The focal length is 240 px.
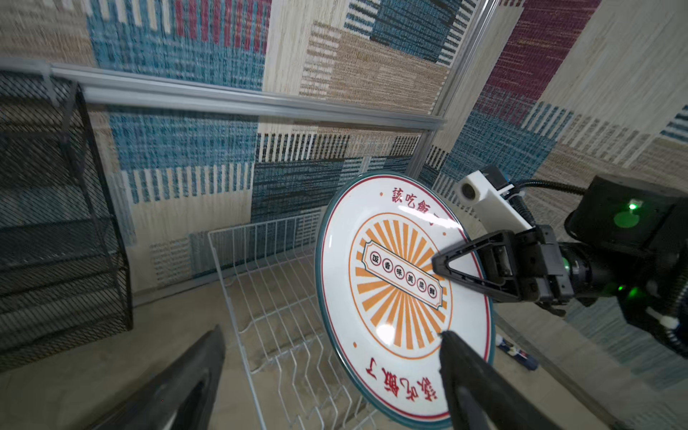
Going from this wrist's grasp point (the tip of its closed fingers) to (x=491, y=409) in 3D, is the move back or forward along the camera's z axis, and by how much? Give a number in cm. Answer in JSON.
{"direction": "back", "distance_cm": 2.2}

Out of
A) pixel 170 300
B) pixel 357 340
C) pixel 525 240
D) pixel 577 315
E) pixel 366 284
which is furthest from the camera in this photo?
pixel 577 315

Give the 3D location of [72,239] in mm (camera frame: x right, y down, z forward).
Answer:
(-396, 46, 368)

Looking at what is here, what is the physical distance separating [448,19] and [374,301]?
0.673m

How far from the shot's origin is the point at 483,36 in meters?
0.635

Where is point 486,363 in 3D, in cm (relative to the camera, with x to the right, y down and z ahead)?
(5.0, 4.7, 7.7)

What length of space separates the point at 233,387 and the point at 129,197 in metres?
0.343

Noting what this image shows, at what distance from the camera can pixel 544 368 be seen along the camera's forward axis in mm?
613

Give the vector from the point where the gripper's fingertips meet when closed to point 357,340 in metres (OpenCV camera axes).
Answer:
(0.021, 0.042, 0.086)

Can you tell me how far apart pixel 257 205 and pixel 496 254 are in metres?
0.470

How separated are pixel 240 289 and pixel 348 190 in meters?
0.438

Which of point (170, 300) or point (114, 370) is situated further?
point (170, 300)

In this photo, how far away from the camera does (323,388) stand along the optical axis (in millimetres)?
433

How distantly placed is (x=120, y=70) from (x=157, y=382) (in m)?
0.396

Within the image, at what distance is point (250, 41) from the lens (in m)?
0.374

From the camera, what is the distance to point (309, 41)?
1.391ft

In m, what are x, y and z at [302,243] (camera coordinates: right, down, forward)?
(-0.085, 0.100, 0.727)

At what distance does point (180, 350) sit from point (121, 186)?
11.03 inches

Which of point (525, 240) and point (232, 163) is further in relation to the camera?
point (232, 163)

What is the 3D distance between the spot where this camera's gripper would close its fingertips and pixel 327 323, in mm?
76

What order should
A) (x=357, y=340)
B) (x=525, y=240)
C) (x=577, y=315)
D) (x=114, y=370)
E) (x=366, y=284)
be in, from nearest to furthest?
(x=357, y=340) < (x=366, y=284) < (x=525, y=240) < (x=114, y=370) < (x=577, y=315)

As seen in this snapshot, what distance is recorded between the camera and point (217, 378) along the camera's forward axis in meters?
0.085

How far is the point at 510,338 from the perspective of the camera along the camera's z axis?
668 mm

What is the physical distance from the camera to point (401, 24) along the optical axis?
0.514 meters

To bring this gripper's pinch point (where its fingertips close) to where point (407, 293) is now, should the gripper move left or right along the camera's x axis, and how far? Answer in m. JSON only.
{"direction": "right", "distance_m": 0.073}

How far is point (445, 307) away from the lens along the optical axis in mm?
240

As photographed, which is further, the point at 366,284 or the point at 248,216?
the point at 248,216
